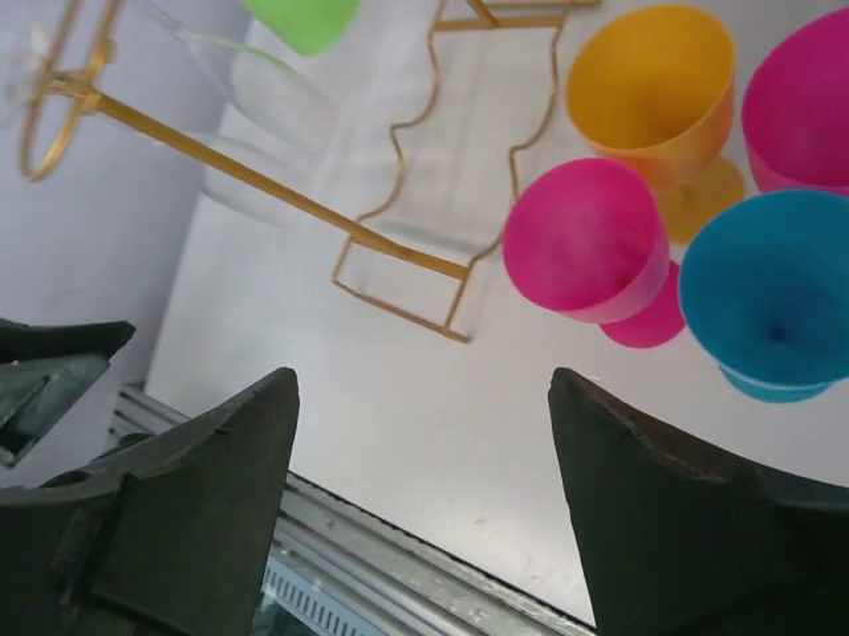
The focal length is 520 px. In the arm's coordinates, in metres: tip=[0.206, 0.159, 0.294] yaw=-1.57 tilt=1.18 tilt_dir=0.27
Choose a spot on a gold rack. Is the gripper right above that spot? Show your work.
Gold rack: pixel (72, 85)
Going straight down, the gripper lands at: (637, 406)
Offset right in the image ≈ -0.189 m
Offset up in the image ≈ 0.152 m
Image right, in the arm's axes = (cos(yaw), sin(yaw)) = (cos(-1.57), sin(-1.57)) = (0.001, -1.000)
Image up, in the arm's axes = (-sin(yaw), cos(yaw)) = (1.000, 0.001)
Move = offset right * image right + offset up * image up = -0.189 * (0.001, -1.000) + 0.152 * (1.000, 0.001) = (0.152, 0.189) m
Goal = tip + move = (0.206, 0.159) + (0.152, 0.189) = (0.358, 0.348) m
Distance to move = sqrt(0.152^2 + 0.189^2) = 0.243 m
Lined up (within 0.02 m)? 0.243 >= 0.02, so no
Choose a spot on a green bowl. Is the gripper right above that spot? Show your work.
Green bowl: pixel (308, 25)
Going straight down, the gripper lands at: (637, 406)
Offset right in the image ≈ -0.176 m
Offset up in the image ≈ 0.284 m
Image right, in the arm's axes = (cos(yaw), sin(yaw)) = (cos(-1.57), sin(-1.57)) = (0.001, -1.000)
Image up, in the arm's axes = (-sin(yaw), cos(yaw)) = (1.000, 0.001)
Move = offset right * image right + offset up * image up = -0.176 * (0.001, -1.000) + 0.284 * (1.000, 0.001) = (0.284, 0.176) m
Goal = tip + move = (0.206, 0.159) + (0.284, 0.176) = (0.490, 0.335) m
Distance to move = sqrt(0.284^2 + 0.176^2) = 0.334 m
Lined up (within 0.02 m)? 0.334 >= 0.02, so no
